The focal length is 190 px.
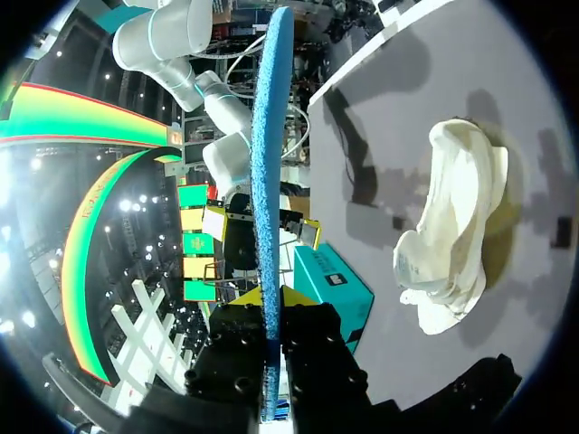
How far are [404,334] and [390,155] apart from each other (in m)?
0.39

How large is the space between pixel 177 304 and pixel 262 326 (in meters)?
7.98

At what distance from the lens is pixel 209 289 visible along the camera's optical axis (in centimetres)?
648.5

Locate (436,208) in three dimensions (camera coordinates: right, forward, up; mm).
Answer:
(180, 171, 9)

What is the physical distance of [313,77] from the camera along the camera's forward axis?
7.909 ft

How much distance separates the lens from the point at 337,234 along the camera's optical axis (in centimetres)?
65.6

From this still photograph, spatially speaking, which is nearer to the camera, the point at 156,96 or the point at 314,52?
the point at 314,52

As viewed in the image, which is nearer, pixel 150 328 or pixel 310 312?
pixel 310 312

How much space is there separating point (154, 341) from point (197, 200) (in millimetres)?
5100

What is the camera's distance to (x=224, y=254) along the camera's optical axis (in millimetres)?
267

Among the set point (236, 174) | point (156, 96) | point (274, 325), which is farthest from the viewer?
point (156, 96)

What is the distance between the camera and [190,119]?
1.87m

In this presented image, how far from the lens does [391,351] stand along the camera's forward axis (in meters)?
0.32

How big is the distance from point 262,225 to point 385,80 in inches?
17.67

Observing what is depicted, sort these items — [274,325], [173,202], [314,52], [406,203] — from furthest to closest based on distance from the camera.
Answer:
1. [173,202]
2. [314,52]
3. [406,203]
4. [274,325]

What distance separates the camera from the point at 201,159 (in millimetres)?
2064

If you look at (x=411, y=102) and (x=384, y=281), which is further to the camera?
(x=384, y=281)

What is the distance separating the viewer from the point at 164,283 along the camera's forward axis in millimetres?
5566

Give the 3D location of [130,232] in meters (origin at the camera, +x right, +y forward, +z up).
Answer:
(-4.395, 4.232, -0.474)

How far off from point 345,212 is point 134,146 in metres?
6.08

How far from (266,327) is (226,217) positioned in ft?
0.60

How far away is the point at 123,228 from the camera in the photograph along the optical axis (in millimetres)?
3919

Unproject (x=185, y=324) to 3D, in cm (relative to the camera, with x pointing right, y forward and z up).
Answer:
(-391.0, 603.3, -429.9)
